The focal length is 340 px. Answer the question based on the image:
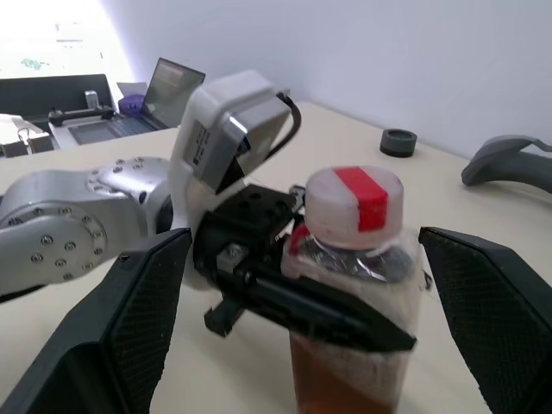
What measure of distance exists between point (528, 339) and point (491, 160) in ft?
1.69

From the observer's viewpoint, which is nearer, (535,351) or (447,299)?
(535,351)

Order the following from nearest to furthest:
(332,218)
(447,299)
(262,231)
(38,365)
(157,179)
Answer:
(38,365), (447,299), (332,218), (262,231), (157,179)

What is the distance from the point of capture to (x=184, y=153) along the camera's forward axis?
0.481 ft

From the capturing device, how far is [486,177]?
0.52m

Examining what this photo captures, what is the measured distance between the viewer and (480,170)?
504 millimetres

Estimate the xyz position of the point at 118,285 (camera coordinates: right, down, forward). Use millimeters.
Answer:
(-31, 16, 68)

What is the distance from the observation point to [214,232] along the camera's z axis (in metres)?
0.16

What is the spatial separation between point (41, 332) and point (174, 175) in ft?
0.79

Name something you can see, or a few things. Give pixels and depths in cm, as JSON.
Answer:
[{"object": "white cap", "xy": [353, 203], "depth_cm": 11.6}, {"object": "amber drink", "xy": [344, 379], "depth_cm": 15.5}]

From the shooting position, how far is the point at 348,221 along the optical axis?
4.66 inches

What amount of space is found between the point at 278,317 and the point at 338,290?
3.0cm

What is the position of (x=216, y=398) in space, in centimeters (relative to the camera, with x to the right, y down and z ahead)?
(-3.9, 13.5, 23.9)

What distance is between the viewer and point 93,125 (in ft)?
3.66

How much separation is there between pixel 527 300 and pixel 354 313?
6.9 cm

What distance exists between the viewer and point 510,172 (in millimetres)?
512

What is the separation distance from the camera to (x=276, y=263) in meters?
0.16

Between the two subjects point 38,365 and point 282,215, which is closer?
point 38,365
